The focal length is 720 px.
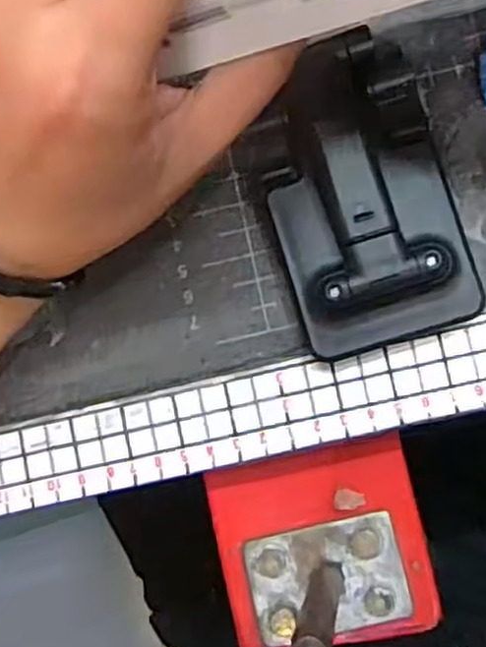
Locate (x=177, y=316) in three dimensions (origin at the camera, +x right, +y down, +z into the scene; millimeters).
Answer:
(-24, -3, 275)

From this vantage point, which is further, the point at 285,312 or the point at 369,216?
the point at 285,312

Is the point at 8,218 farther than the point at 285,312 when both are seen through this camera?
No

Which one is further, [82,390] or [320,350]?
[82,390]

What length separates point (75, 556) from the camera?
3.522 ft

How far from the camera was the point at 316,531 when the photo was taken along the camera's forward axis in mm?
283

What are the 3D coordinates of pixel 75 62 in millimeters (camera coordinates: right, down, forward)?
(-37, -58, 163)

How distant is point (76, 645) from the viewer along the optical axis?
105.2 cm

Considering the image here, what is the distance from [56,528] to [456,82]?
0.955 metres

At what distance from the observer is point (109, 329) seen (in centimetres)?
28.0

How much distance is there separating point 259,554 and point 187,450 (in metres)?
0.052

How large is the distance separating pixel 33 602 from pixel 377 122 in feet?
3.169

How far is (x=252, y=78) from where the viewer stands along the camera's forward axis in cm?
22.0

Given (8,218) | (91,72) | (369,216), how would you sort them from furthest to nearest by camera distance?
1. (369,216)
2. (8,218)
3. (91,72)

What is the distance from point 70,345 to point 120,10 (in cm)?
15.1

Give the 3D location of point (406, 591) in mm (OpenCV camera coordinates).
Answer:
(63, 102, 276)

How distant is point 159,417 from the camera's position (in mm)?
273

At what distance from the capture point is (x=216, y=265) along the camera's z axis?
0.273 metres

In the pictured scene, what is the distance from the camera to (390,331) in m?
0.251

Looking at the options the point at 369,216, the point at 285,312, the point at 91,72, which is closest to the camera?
the point at 91,72

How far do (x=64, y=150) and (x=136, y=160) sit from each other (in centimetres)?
2.2

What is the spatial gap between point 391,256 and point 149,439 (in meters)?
0.112

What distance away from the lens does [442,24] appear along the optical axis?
0.870ft
